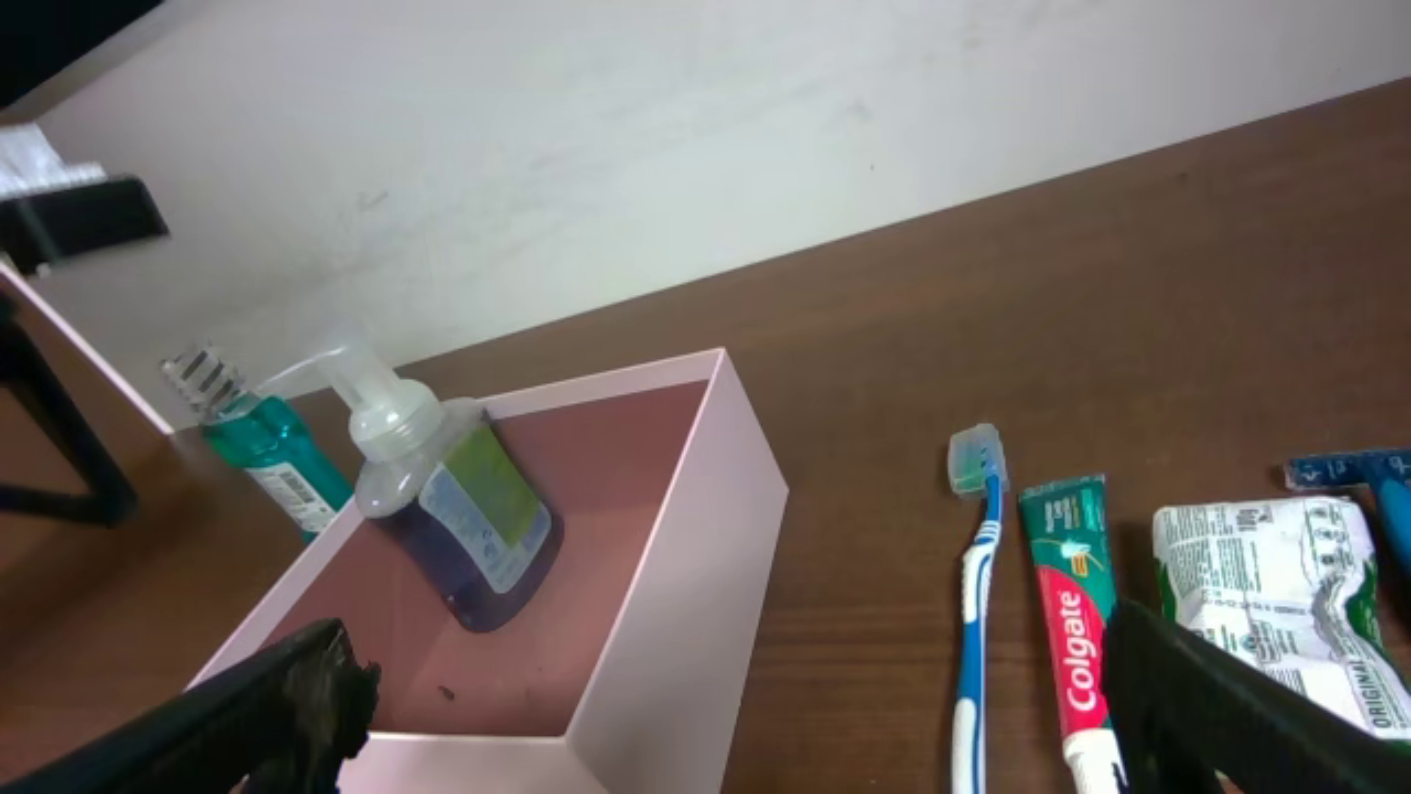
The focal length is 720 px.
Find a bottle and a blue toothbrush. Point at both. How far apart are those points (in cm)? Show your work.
Bottle: pixel (444, 492), depth ≈ 34.3 cm
Blue toothbrush: pixel (977, 451), depth ≈ 32.7 cm
Gap across the image ≈ 25.1 cm
Depth gap = 34.3 - 32.7 = 1.6 cm
Straight-line distance = √(gap across the image² + depth gap²) = √(25.1² + 1.6²) = 25.2 cm
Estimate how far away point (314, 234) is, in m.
0.725
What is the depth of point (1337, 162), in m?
0.425
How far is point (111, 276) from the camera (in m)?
0.817
